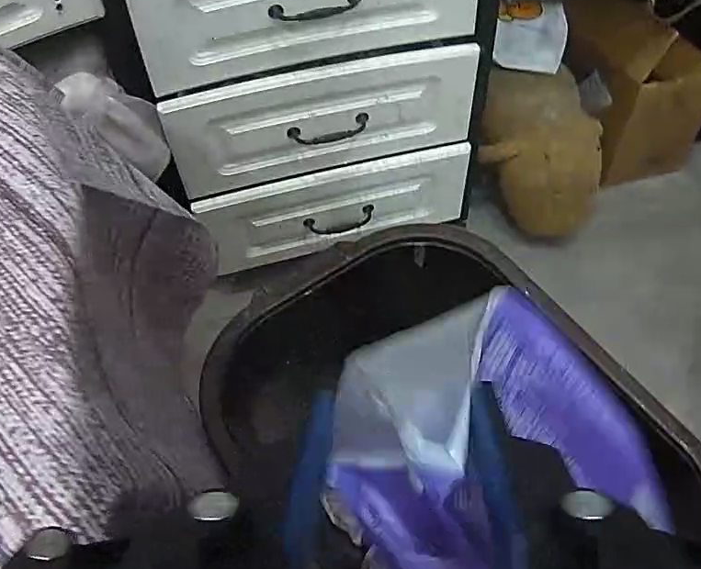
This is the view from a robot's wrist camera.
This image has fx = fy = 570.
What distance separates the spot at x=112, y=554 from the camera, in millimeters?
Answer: 74 millimeters.
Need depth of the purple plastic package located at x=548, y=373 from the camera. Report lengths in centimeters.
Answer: About 14.5 centimeters.
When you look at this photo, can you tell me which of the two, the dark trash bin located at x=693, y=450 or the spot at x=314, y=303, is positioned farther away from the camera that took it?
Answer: The spot at x=314, y=303 sits farther back.
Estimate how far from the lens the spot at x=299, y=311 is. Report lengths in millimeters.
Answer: Maybe 361 millimeters.
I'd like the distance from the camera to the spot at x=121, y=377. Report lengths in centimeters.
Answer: 16.5 centimeters from the camera.
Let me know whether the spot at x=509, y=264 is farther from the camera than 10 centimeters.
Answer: yes
